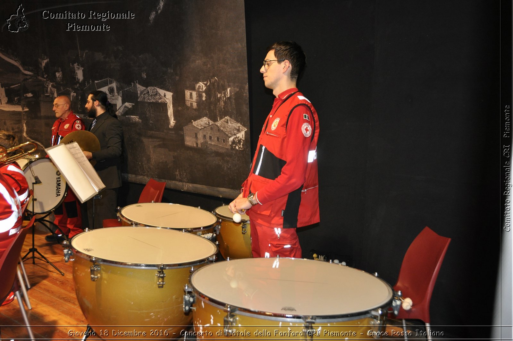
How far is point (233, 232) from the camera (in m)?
2.828
